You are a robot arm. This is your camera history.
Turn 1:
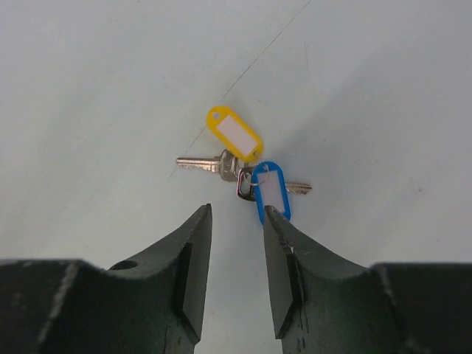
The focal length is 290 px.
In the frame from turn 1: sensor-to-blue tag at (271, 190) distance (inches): 8.1
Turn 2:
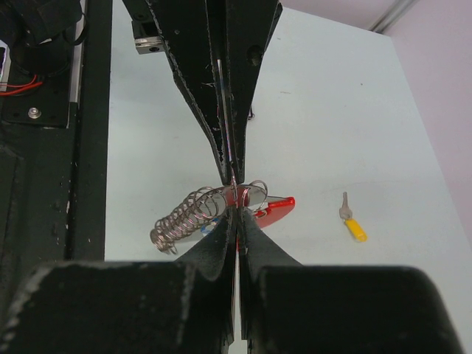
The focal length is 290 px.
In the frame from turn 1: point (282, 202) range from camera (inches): 8.1
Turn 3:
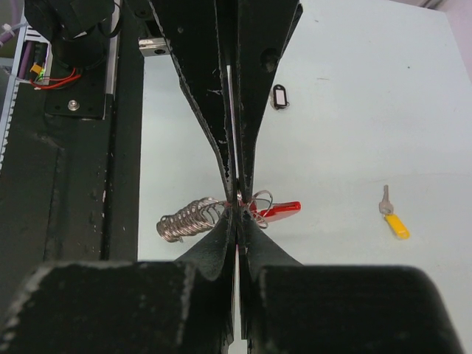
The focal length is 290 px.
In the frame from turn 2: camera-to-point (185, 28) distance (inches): 4.4
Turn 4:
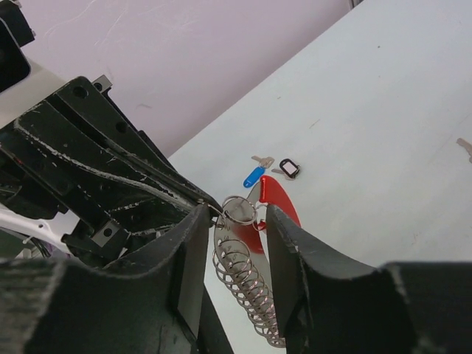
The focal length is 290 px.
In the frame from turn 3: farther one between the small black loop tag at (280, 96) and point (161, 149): small black loop tag at (280, 96)
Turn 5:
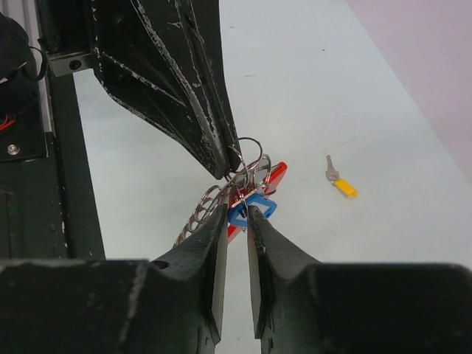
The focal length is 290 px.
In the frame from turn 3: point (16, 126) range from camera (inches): 14.3
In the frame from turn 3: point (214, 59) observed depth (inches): 4.3
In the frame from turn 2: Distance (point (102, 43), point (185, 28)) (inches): 16.6
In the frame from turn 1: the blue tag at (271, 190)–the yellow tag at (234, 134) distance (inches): 2.0
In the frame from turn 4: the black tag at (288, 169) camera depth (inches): 19.0
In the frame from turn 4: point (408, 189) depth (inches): 14.5
